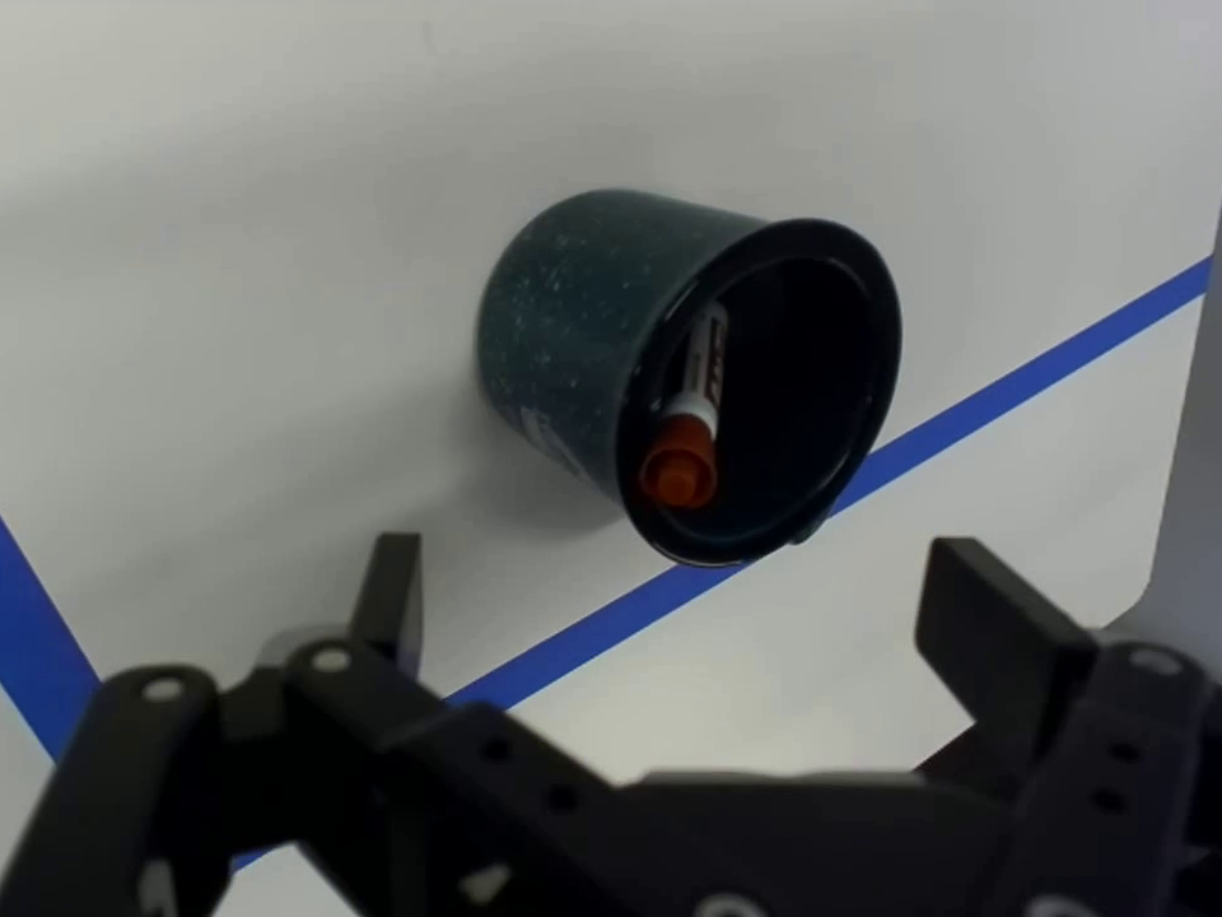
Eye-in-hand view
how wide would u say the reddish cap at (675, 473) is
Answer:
17 mm
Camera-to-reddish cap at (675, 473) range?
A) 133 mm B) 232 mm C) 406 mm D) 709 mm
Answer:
B) 232 mm
